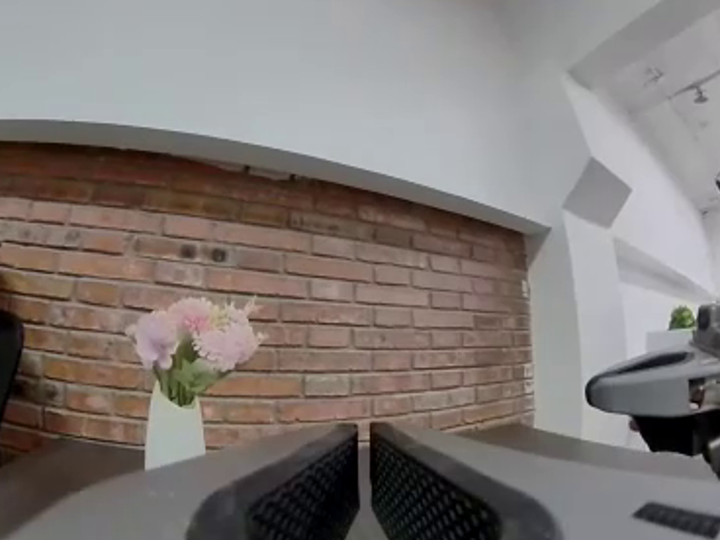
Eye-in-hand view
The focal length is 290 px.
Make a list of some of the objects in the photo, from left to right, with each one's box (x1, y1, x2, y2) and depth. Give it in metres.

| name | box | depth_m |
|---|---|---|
| pink flower bouquet | [127, 297, 264, 407] | 0.269 |
| white vase | [145, 383, 205, 470] | 0.285 |

